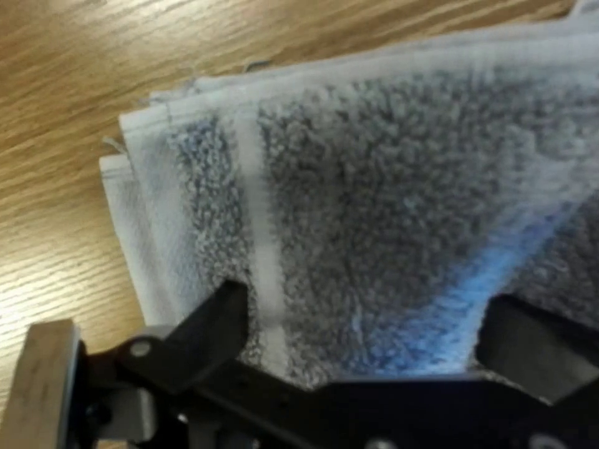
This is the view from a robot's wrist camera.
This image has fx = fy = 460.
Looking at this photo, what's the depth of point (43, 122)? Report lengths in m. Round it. 0.15 m
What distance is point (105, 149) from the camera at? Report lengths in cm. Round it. 15 cm
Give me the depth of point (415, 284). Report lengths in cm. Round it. 15 cm
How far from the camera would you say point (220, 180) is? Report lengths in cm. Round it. 14 cm
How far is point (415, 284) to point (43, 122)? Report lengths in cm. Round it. 14 cm
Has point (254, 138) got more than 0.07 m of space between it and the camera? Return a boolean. True
